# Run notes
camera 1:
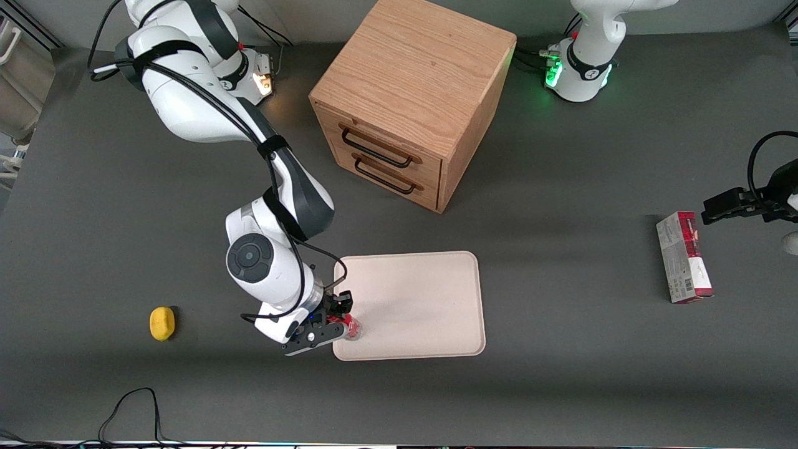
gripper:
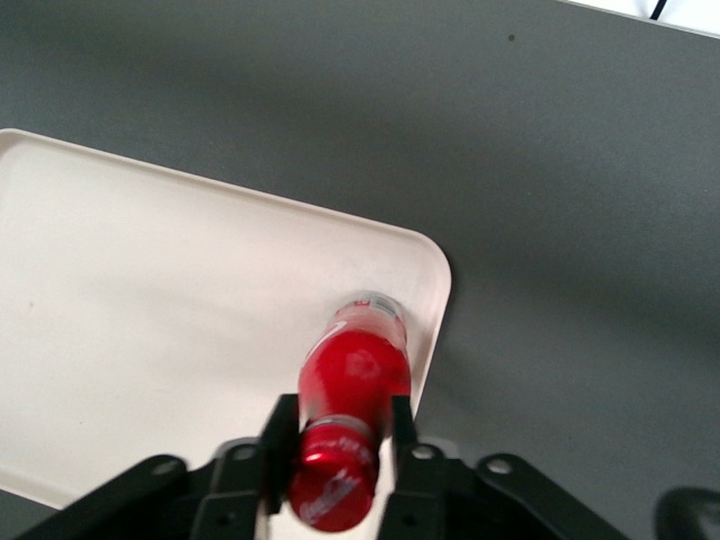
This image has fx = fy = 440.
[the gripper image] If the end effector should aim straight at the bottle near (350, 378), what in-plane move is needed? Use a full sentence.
Depth aside, aligning with the bottle near (350, 378) needs a move of 5 mm right and 15 mm up.
